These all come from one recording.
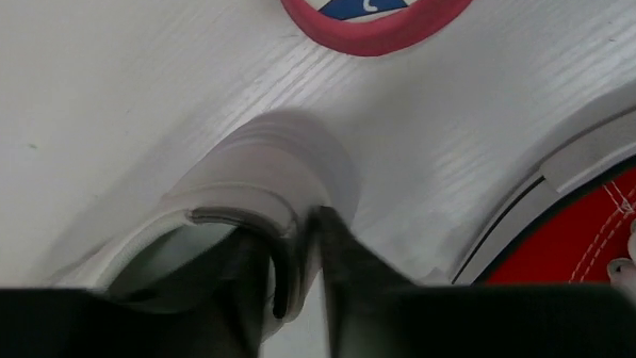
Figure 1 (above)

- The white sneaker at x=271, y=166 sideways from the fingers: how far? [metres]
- 0.009 meters left.
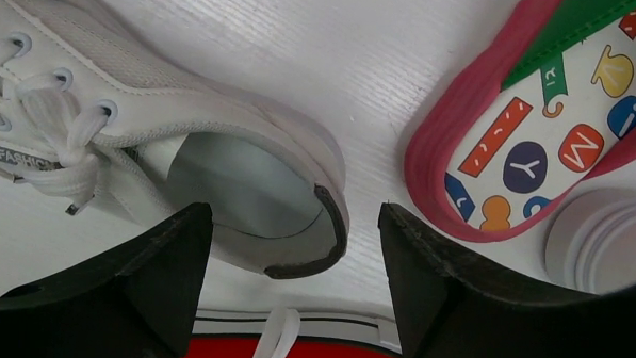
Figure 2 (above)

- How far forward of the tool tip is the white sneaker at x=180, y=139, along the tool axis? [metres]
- Approx. 0.022 meters.
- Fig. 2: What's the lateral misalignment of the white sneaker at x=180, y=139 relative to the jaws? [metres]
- 0.042 meters left.
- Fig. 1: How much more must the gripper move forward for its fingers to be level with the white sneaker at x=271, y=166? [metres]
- Approx. 0.015 meters.
